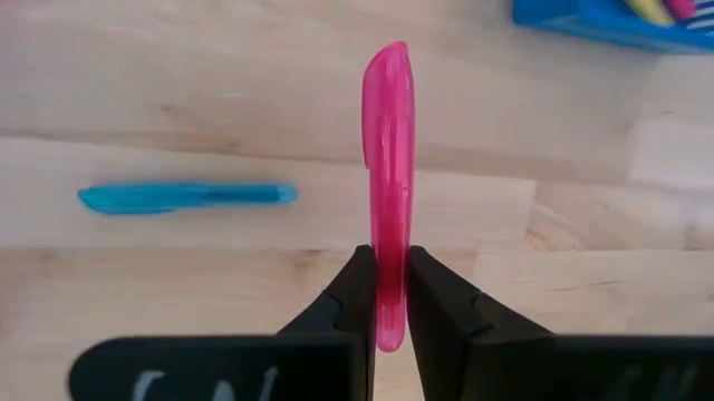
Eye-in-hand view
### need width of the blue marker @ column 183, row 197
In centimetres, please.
1.3

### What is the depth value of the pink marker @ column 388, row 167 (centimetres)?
9.7

